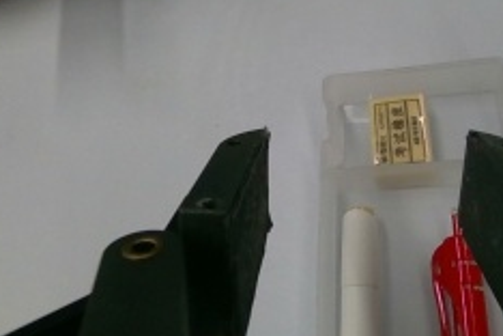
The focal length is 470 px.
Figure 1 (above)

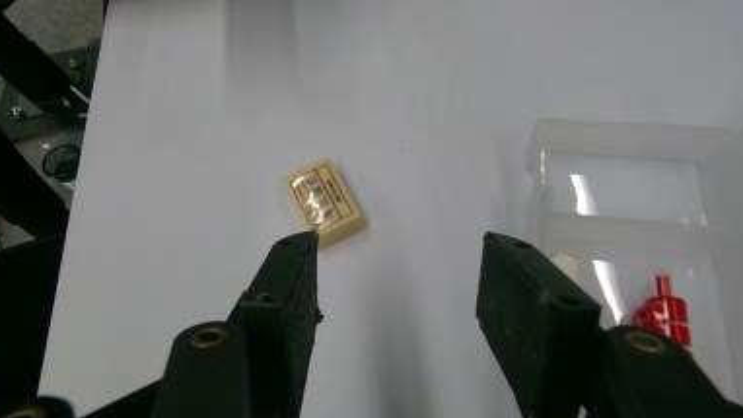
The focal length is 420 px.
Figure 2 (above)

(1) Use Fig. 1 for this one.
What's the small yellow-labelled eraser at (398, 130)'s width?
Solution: approx. 0.8 in
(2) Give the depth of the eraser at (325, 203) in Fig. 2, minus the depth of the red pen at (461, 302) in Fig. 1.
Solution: 1.1 in
